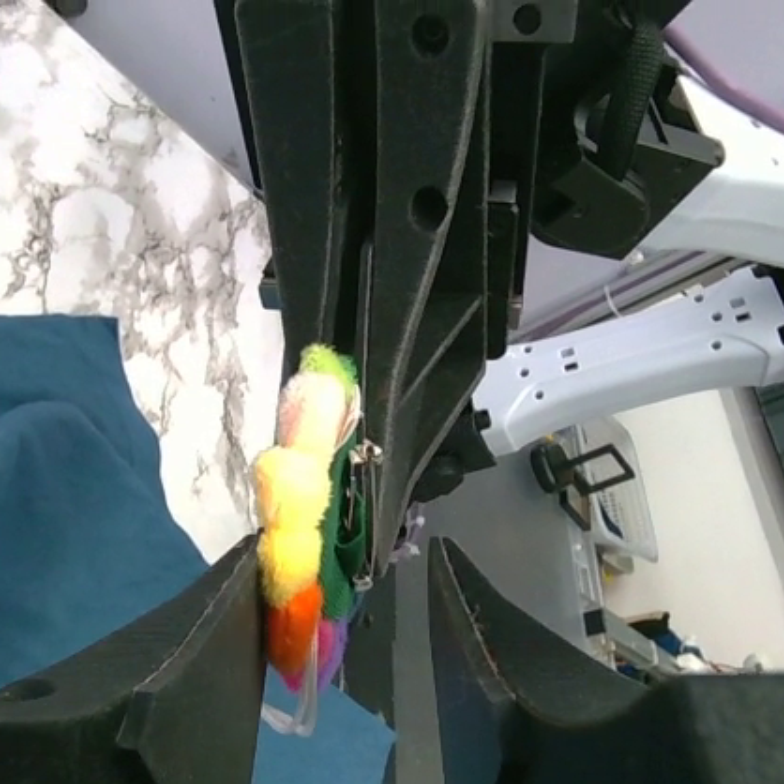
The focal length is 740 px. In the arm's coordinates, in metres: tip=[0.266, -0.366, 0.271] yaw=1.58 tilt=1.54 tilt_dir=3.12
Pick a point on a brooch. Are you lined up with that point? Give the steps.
Brooch: at (293, 507)
Where the gripper would land if it went straight down: (339, 557)
Gap right in the picture ≈ -0.024 m
Gap up in the picture ≈ -0.005 m (measured parallel to the ground, though from here the point appears above the landing spot)
Picture right, in the arm's axes = (cos(yaw), sin(yaw)) = (cos(1.58), sin(1.58)) = (-0.009, 1.000)
Picture up, in the arm's axes = (-sin(yaw), cos(yaw)) = (-1.000, -0.009)
Move = gap right × picture right + gap up × picture up = -0.024 × (-0.009, 1.000) + (-0.005) × (-1.000, -0.009) = (0.005, -0.024) m
Target = tip + move = (0.266, -0.366) + (0.005, -0.024) = (0.271, -0.390) m
Distance to move = √(0.005² + (-0.024)²) = 0.025 m
Lined up (within 0.02 m)? 0.025 ≥ 0.02, so no
